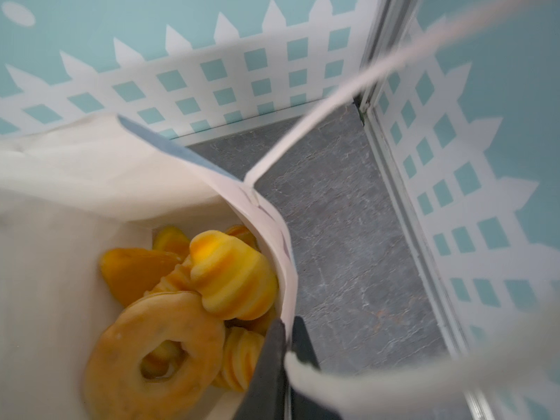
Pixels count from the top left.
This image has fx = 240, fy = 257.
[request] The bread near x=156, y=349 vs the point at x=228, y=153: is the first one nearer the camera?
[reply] yes
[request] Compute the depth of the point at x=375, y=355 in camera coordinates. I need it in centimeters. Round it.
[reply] ~31 cm
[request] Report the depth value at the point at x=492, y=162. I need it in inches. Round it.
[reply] ~9 in
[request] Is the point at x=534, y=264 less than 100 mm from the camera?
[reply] no
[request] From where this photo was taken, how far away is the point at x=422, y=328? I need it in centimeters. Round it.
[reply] ~31 cm
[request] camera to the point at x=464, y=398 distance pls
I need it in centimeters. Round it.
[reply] ~29 cm
